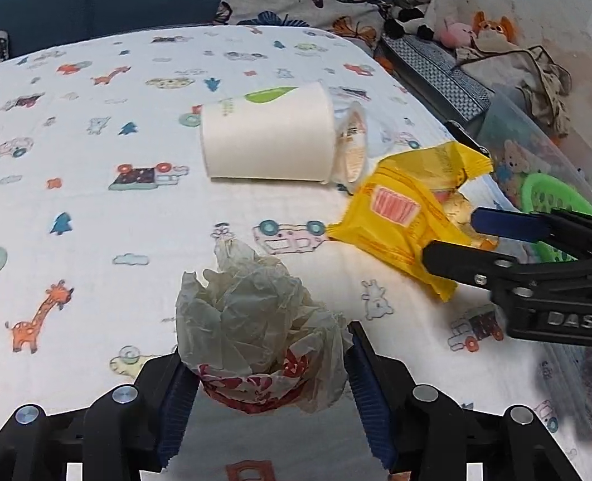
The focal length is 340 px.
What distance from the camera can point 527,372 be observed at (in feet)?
0.629

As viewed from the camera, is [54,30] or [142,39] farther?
[54,30]

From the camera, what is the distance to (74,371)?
0.456ft

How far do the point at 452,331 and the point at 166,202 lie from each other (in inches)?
8.11

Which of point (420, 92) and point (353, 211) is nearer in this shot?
point (353, 211)

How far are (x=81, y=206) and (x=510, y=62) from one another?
3.805 ft

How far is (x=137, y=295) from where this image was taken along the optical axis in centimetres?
17.3

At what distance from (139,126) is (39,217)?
0.117 metres

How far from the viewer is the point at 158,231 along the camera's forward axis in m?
0.201

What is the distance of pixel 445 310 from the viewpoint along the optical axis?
21.0cm

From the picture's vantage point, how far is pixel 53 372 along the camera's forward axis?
0.135 meters

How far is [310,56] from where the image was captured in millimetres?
416

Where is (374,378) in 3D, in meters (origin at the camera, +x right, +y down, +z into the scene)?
(0.021, 0.036, 0.083)

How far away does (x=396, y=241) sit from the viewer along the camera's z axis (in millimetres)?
206

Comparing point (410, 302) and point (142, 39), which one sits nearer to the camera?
point (410, 302)

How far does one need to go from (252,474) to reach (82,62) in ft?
1.489

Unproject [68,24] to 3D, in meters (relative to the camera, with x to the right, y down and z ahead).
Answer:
(-0.737, -0.727, 0.784)

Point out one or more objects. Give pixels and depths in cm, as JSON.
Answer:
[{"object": "printed tablecloth", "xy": [49, 199], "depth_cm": 19.7}, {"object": "crumpled white paper wad", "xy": [256, 310], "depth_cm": 9.2}]
